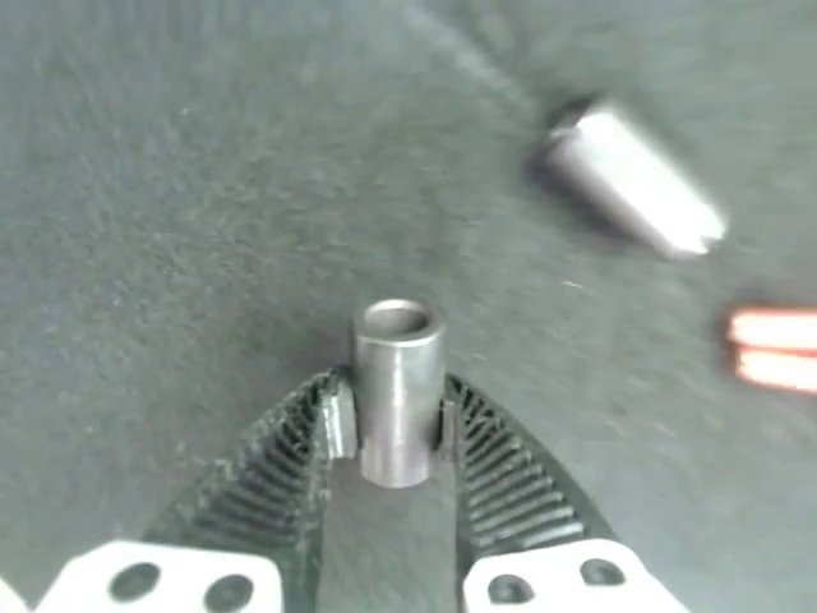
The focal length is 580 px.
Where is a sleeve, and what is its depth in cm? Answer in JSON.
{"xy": [397, 364], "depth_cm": 11.5}
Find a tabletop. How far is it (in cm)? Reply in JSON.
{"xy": [193, 190], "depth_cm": 14.6}
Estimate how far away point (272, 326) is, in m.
0.158
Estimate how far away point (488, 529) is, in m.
0.086
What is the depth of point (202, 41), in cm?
13.4
